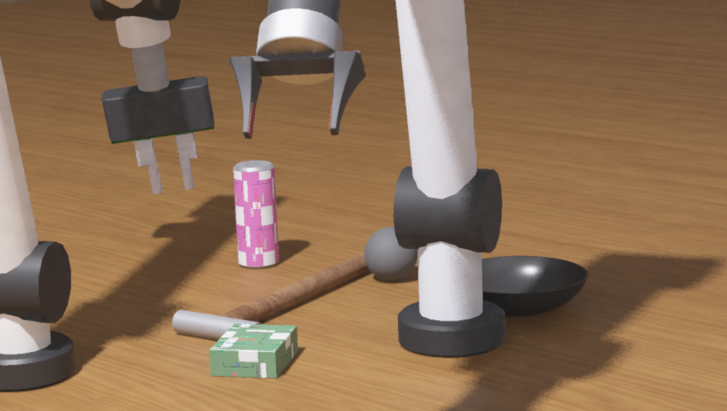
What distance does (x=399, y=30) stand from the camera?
5.919ft

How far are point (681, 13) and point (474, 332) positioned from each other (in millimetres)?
2834

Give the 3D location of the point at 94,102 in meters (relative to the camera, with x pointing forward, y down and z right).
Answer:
(3.538, -0.209, -0.544)

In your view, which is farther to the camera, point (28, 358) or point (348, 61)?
point (28, 358)

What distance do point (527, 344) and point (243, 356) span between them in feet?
1.036

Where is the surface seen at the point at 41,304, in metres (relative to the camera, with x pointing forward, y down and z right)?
(1.804, 0.102, -0.332)

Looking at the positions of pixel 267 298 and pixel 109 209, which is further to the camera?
pixel 109 209

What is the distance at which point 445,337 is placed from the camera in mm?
1870

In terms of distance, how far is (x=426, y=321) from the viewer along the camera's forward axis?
74.46 inches

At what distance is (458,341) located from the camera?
1870 millimetres

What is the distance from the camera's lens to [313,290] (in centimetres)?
210.3

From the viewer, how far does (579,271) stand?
2.058 metres

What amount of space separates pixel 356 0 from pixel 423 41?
332.4cm

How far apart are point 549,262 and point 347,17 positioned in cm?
267.8

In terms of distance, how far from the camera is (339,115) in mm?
1429

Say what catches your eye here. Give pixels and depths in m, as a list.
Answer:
- box (254, 351): 1.830 m
- hammer (268, 301): 2.033 m

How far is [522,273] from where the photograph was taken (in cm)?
211.0

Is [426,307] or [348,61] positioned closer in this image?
[348,61]
